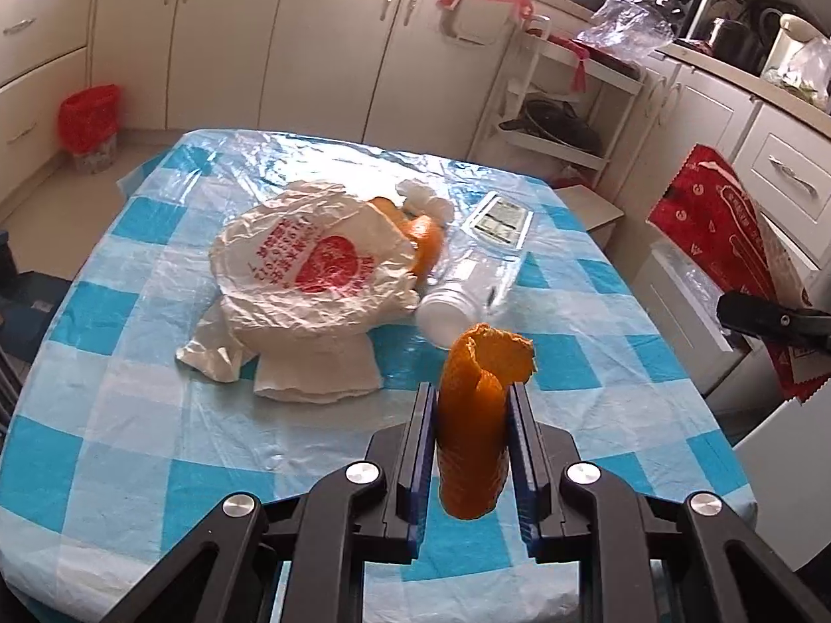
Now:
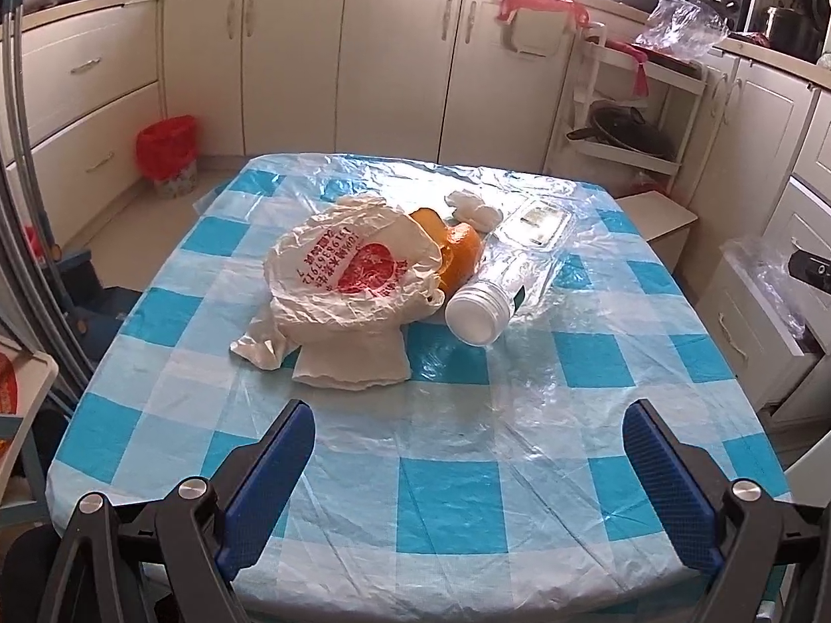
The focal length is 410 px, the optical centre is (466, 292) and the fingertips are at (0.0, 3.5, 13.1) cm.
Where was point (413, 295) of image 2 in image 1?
[388, 296]
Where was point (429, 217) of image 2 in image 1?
[388, 207]
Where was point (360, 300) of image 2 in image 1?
[326, 300]
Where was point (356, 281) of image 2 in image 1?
[317, 278]
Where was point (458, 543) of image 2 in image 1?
[463, 563]
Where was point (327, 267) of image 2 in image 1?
[283, 261]
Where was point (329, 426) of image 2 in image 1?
[303, 447]
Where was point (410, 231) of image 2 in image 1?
[377, 223]
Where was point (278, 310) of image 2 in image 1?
[232, 311]
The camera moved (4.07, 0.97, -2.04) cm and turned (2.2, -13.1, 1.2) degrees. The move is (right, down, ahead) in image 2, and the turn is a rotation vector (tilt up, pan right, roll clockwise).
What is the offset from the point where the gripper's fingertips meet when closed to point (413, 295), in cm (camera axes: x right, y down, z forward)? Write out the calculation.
In image 1: (388, 296)
Lens distortion: small
Without the rotation = (388, 296) rotated by (-2.2, 13.1, -1.2) degrees = (483, 312)
Disparity in x = 483 − 413 = 70 px
Pixels from centre = 483 − 466 = 17 px
Depth = (focal length × move right − pixels from centre × move ahead) / disparity = (410 × 4.07 − 17 × (-2.04)) / 70 = (1668.7 − (-34.68)) / 70 = 1703.38 / 70 = 24.3 cm
Right of the camera = (x − centre x) × depth / focal length = (413 − 466) × 24.3 / 410 = -3.1 cm
Down from the camera = (y − centre y) × depth / focal length = (295 − 292) × 24.3 / 410 = 0.2 cm
From the fingertips = (right, down, depth) − fingertips = (-3.1, 0.2, 24.3) − (0.0, 3.5, 13.1) = (-3.1, -3.3, 11.2) cm
Is that point where the fingertips would close? no
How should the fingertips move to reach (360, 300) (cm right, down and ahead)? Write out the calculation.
In image 1: (326, 300)
Lens distortion: small
Without the rotation = (326, 300) rotated by (-2.2, 13.1, -1.2) degrees = (425, 317)
Disparity in x = 425 − 360 = 65 px
Pixels from centre = 425 − 466 = -41 px
Depth = (focal length × move right − pixels from centre × move ahead) / disparity = (410 × 4.07 − (-41) × (-2.04)) / 65 = (1668.7 − 83.64) / 65 = 1585.06 / 65 = 24.4 cm
Right of the camera ≈ -6.5 cm
Down from the camera ≈ 0.5 cm
From the fingertips = (right, down, depth) − fingertips = (-6.5, 0.5, 24.4) − (0.0, 3.5, 13.1) = (-6.5, -3.0, 11.3) cm
Is that point where the fingertips would close? no
